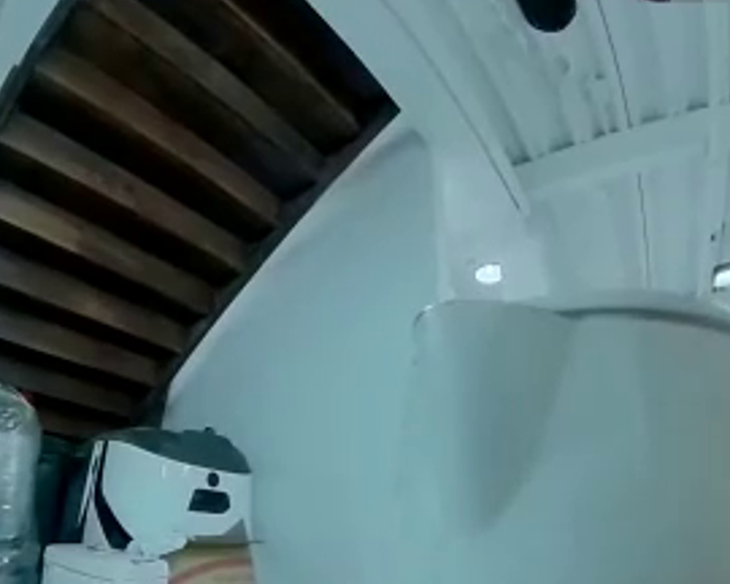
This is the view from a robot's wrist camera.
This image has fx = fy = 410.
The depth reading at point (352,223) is 1.9 meters.
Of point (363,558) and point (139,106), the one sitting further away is point (139,106).
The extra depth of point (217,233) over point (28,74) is 0.7 meters.
